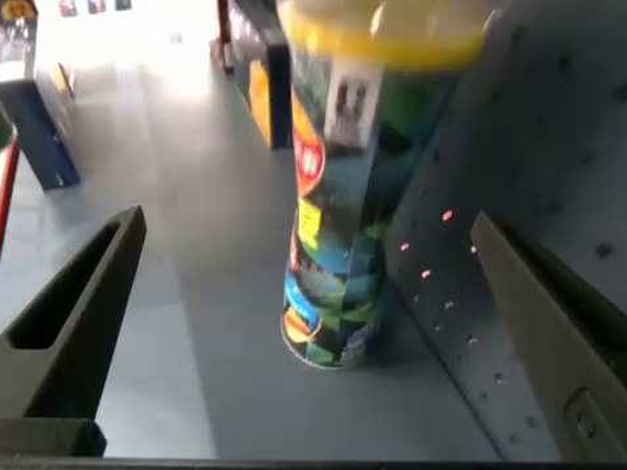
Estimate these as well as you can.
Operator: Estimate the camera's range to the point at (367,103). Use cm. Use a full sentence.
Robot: The point at (367,103) has a depth from the camera of 13.9 centimetres.
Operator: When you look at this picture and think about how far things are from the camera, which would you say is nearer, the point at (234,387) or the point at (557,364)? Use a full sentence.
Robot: Between the point at (234,387) and the point at (557,364), the one more in the foreground is the point at (557,364).
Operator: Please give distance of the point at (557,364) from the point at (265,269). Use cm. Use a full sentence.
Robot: The actual distance between the point at (557,364) and the point at (265,269) is close to 24.7 centimetres.
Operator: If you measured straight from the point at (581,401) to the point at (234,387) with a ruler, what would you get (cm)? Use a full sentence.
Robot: A string stretched from the point at (581,401) to the point at (234,387) would measure 20.9 centimetres.
